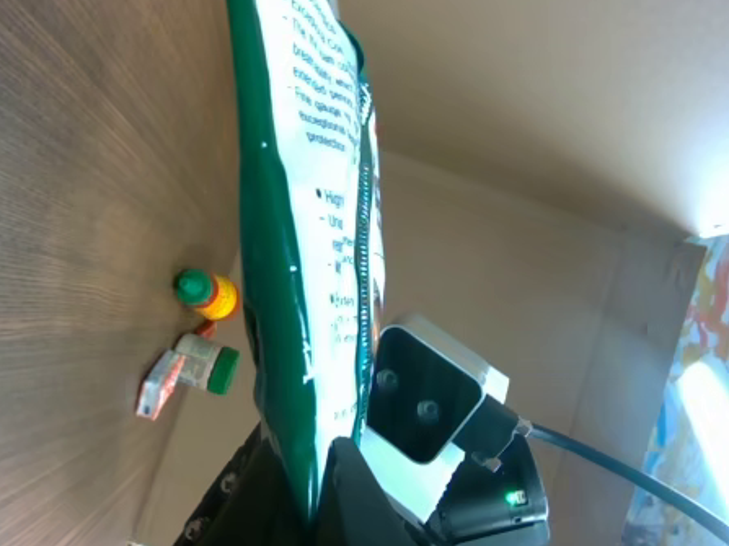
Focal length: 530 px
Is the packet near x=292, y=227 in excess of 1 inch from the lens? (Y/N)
Y
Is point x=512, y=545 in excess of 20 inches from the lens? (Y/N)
N
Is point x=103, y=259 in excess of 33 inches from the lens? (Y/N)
N
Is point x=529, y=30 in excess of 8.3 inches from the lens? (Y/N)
Y
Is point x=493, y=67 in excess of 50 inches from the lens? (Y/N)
N
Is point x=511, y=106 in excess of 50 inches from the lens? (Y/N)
N
